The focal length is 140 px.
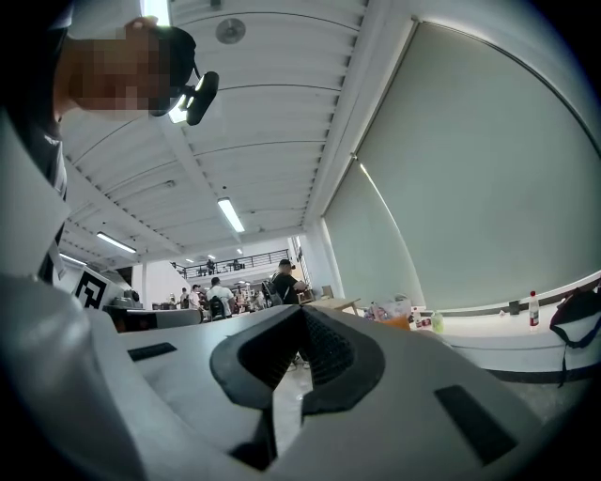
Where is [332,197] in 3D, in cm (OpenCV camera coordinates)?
(57.0, -78.0, 258.4)

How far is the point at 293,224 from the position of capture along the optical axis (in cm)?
411.0

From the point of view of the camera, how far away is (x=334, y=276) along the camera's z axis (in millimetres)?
2853

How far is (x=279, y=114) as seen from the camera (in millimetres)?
1274

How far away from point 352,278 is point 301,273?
8.272ft

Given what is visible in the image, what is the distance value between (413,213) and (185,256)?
5.118 metres

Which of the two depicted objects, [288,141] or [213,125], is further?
[288,141]

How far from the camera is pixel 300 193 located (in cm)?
283.0

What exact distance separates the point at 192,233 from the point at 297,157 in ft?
10.266

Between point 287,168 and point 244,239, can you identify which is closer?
point 287,168

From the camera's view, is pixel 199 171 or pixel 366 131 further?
pixel 199 171

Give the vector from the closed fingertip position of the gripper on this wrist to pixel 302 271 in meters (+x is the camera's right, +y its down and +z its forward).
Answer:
(0.013, 1.029, 4.619)

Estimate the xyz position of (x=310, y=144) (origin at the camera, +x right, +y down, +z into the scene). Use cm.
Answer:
(10.7, -132.6, 176.5)

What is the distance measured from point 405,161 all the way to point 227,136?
75.37 inches

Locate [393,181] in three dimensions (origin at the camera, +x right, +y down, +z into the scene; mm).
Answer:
(926, -582, 1240)

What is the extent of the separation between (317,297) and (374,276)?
252.8 cm

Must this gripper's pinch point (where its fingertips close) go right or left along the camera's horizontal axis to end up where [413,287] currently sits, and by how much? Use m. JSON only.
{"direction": "right", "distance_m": 1.157}

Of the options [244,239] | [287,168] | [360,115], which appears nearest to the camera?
[360,115]

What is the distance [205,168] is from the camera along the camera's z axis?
163.7cm

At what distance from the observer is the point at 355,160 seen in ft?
5.658

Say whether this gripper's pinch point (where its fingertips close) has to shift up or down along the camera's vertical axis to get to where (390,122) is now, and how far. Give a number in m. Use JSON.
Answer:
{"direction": "up", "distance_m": 1.201}

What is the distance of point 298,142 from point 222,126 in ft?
3.174

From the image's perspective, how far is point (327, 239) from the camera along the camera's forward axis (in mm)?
3099

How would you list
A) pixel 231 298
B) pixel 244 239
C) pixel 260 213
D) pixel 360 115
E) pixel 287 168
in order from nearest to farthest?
pixel 360 115
pixel 287 168
pixel 231 298
pixel 260 213
pixel 244 239

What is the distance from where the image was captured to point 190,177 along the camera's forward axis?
1499mm

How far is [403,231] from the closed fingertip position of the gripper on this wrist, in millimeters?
1552

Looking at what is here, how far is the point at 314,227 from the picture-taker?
11.244ft
